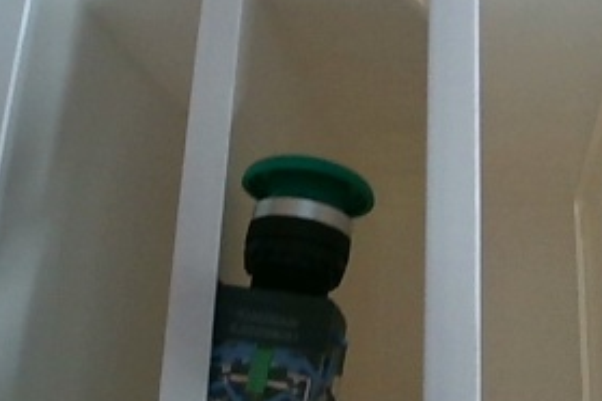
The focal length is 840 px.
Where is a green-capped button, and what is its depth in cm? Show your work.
Pixel: (292, 296)
Endpoints: (216, 295), (342, 315)
Size in pixels = √((342 − 216)² + (315 − 295)²) = 128 px
Actual size ≈ 3.3 cm
Depth = focal length × actual size / size in pixels = 840 × 3.3 / 128 = 21.7 cm
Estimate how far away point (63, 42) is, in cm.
27.7
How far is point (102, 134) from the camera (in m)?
0.30
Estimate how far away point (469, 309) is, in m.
0.18
